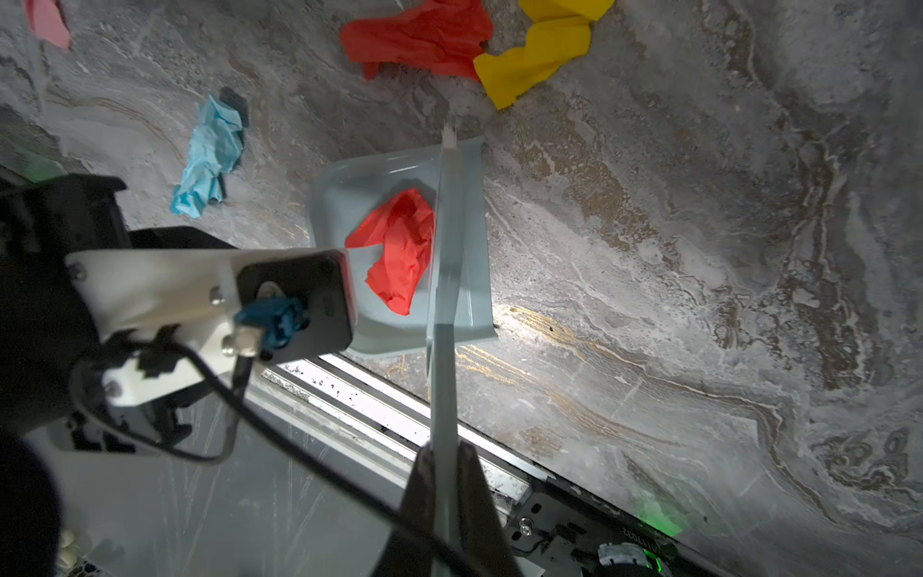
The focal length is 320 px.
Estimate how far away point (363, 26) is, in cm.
19.1
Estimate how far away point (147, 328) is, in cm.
11.4
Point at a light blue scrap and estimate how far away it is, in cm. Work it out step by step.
Pixel: (216, 147)
Edges: (192, 218), (228, 106)
Size in pixels = sqrt((228 - 192)**2 + (218 - 106)**2) = 118 px
Actual size ~ 8.4 cm
Distance = focal length * actual size / size in pixels = 320 * 8.4 / 118 = 22.8 cm
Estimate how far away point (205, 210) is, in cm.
27.1
